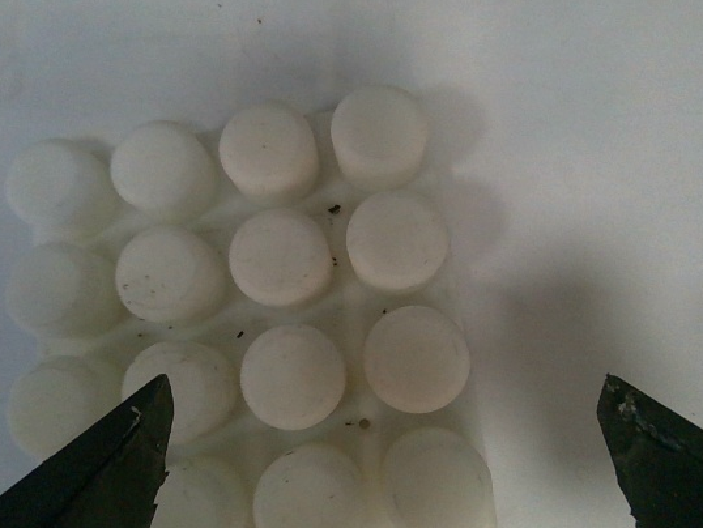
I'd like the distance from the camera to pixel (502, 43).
About 168mm.
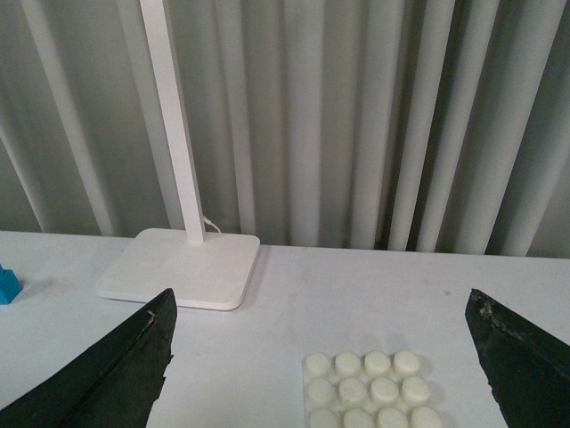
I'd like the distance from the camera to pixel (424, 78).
About 446mm.
